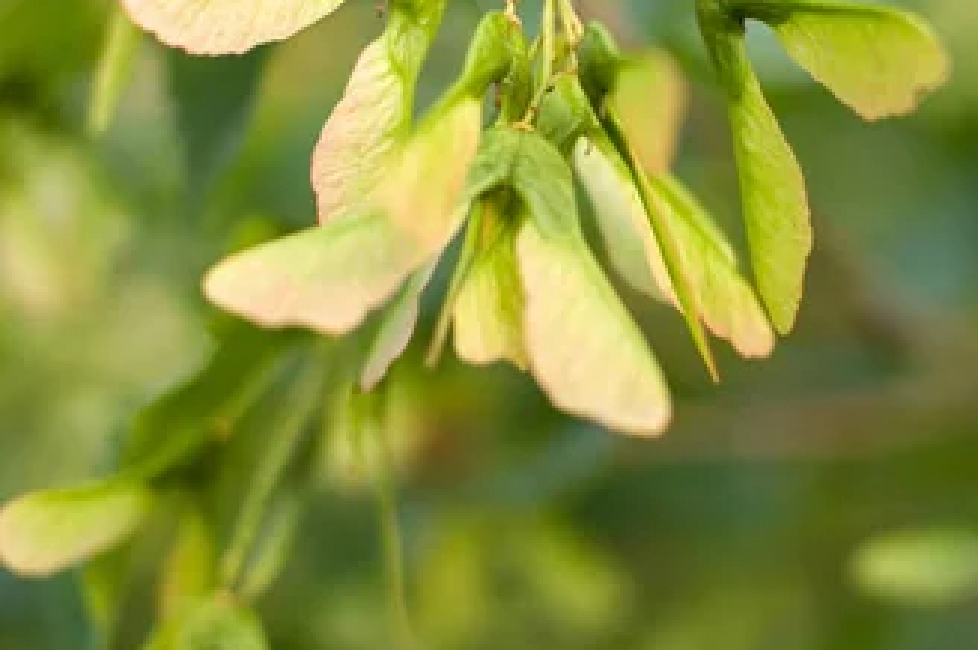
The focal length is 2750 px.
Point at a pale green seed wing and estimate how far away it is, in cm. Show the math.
Position in the image: (770, 204)
Opposite edges: (749, 70), (791, 326)
Span in the image = sqrt((791 - 749)**2 + (326 - 70)**2) = 259 px
Physical span ~ 2.3 cm
Depth = focal length * physical span / span in the image = 2750 * 2.3 / 259 = 24.4 cm
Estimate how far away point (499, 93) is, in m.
0.249
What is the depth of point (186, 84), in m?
0.348
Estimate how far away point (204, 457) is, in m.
0.302
